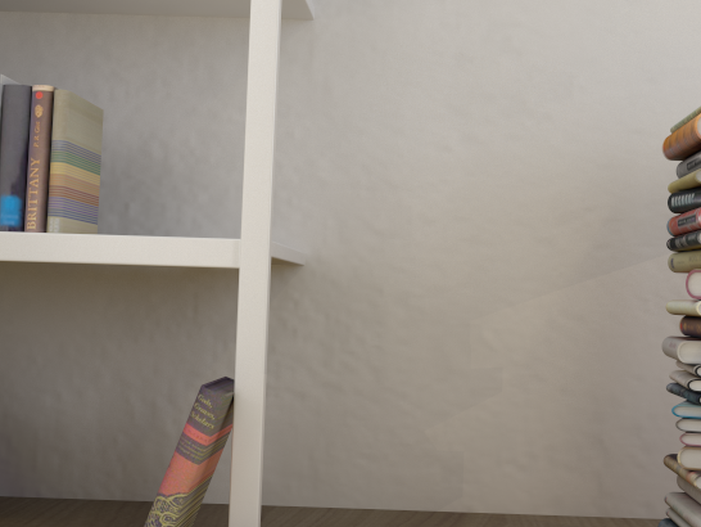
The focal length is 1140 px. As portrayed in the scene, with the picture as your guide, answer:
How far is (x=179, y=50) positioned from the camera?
2168mm

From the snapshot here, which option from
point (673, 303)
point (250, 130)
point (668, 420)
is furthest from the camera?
point (668, 420)

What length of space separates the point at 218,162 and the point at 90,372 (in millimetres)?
456

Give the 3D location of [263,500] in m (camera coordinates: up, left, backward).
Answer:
(-0.43, 0.16, -2.13)

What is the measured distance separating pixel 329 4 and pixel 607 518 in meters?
1.08

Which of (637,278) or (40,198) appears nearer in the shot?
(40,198)

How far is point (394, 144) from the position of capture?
213cm

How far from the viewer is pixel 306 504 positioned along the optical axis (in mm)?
2123

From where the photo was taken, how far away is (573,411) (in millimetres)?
2091

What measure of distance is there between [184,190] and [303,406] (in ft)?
1.51

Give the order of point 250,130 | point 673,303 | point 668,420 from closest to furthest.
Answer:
1. point 250,130
2. point 673,303
3. point 668,420

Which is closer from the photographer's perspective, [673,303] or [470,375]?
[673,303]

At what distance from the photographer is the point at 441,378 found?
2.11 meters

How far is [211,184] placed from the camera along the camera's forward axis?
7.07 feet

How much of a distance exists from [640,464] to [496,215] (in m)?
0.53

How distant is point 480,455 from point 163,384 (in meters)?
0.60

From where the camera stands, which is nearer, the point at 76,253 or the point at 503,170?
the point at 76,253

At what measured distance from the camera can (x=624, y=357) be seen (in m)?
2.09

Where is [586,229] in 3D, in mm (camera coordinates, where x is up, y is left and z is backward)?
(63, -439, -2099)

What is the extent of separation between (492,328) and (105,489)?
2.53 feet

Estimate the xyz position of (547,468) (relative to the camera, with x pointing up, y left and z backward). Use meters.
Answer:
(-0.38, -0.36, -2.09)

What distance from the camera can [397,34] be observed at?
7.01 feet

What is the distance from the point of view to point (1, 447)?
217 centimetres
